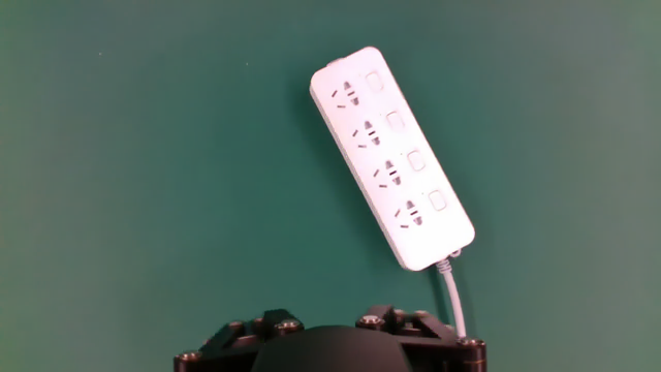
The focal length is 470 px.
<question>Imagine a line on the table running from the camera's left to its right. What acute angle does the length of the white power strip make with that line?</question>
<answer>62 degrees.</answer>
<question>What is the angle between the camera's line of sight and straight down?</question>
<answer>7 degrees.</answer>
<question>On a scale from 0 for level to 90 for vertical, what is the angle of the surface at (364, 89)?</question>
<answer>2 degrees.</answer>
